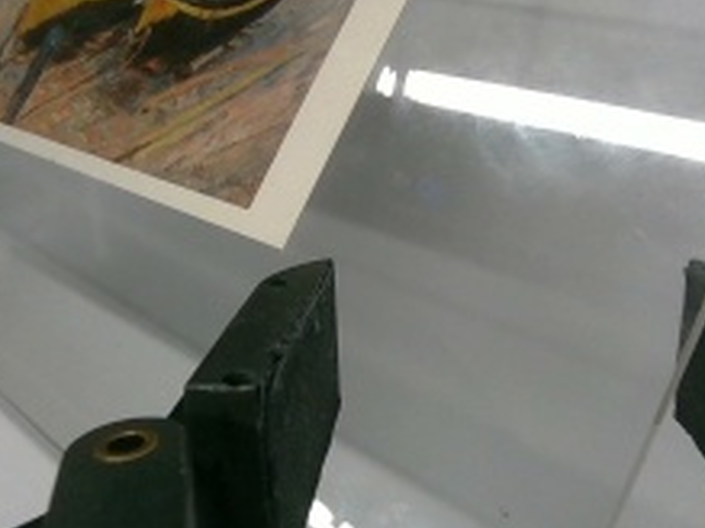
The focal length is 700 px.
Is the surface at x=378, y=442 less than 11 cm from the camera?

Nope

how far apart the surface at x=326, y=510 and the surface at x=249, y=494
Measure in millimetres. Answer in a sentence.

The distance separating the surface at x=326, y=510 and the surface at x=249, y=494 is roughly 104 mm.

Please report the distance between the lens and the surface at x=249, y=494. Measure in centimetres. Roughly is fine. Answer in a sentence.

Along the camera's viewing axis, the surface at x=249, y=494 is 7 cm out.

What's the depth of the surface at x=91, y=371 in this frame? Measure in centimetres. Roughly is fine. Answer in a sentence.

In camera coordinates, the surface at x=91, y=371 has a depth of 24 cm.

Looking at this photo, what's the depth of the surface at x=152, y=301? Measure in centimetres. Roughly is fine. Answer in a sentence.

In this image, the depth of the surface at x=152, y=301 is roughly 24 cm.

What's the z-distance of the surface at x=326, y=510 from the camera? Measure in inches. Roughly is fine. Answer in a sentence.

The z-distance from the camera to the surface at x=326, y=510 is 7 in.

